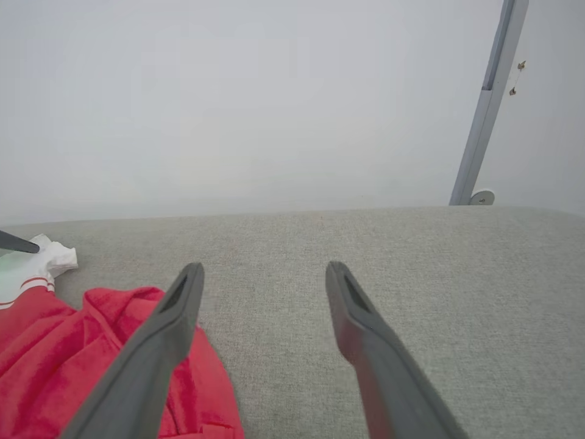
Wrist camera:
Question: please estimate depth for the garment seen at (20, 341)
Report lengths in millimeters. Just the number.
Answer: 211

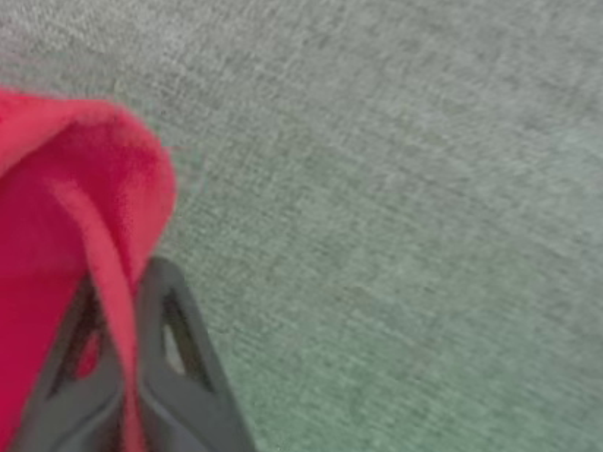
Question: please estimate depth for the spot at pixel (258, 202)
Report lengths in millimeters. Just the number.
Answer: 127

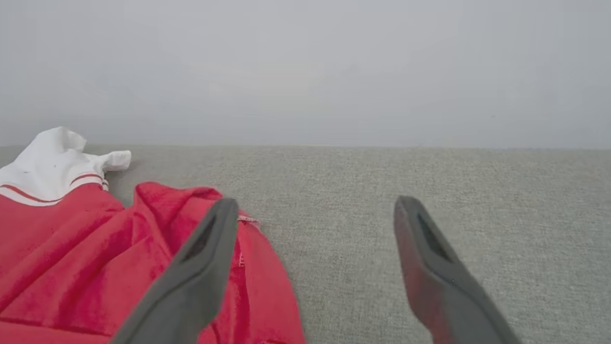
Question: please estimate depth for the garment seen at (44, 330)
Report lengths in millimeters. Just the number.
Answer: 234

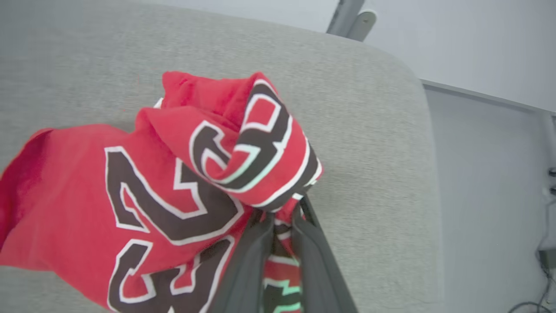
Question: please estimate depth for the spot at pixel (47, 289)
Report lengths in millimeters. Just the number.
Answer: 167

